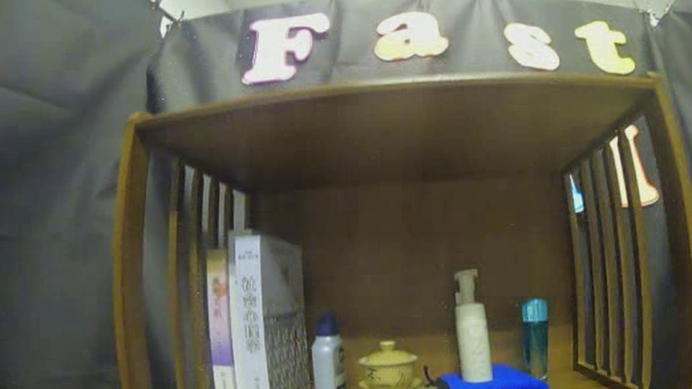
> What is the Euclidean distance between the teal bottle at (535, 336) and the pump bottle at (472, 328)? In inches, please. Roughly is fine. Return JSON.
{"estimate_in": 4}
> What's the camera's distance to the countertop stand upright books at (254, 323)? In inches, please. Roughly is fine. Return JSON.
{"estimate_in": 19}
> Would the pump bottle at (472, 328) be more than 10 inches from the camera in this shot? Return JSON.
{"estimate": true}
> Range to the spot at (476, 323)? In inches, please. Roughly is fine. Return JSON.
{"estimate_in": 22}
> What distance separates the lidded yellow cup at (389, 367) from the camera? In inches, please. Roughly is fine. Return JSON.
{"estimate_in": 20}
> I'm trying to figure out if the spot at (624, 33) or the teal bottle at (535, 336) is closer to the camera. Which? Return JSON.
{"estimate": "teal bottle at (535, 336)"}
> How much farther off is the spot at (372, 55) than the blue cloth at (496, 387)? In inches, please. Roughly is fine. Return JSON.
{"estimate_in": 37}
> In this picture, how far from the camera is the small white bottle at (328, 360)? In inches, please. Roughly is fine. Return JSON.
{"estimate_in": 20}
